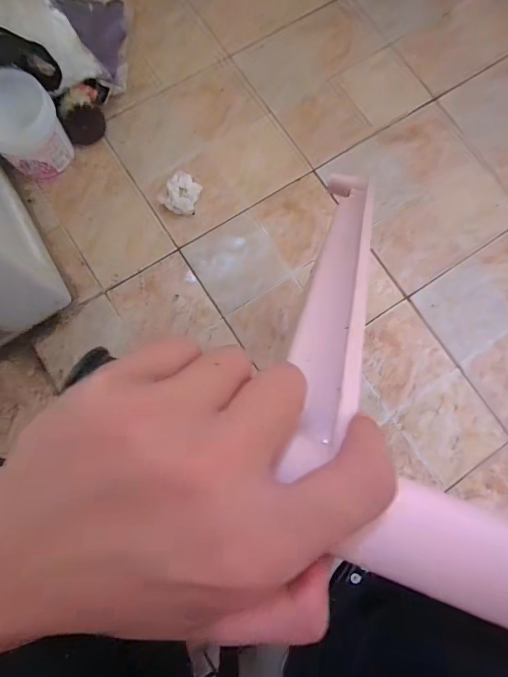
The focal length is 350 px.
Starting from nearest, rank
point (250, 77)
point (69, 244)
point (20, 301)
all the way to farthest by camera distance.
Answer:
point (20, 301)
point (69, 244)
point (250, 77)

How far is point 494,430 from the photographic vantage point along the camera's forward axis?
0.60 metres

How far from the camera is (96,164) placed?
0.65 m

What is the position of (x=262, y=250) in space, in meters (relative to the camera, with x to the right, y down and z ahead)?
(0.015, -0.162, 0.639)

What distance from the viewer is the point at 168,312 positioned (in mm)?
610

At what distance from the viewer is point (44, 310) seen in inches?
21.93

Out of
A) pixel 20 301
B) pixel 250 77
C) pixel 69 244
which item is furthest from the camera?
pixel 250 77

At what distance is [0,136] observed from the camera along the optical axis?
53.9 centimetres

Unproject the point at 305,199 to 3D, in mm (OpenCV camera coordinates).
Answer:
(95, -258, 639)

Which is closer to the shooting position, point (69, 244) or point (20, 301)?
point (20, 301)

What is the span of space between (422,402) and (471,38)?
76.1cm

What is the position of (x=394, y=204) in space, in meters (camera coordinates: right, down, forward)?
(0.256, -0.246, 0.633)

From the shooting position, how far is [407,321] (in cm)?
62.2

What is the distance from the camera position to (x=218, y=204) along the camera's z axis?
2.092 feet

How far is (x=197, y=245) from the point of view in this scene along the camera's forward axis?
62.9cm

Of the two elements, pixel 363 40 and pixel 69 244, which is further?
pixel 363 40

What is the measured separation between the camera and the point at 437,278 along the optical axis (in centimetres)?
64.3

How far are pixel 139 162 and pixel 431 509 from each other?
27.86 inches

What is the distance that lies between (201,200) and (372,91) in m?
0.40

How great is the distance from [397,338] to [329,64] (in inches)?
22.18

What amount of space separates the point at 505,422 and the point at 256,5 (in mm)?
945

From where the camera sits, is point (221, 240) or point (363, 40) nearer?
point (221, 240)

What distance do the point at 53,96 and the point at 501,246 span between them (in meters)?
0.84
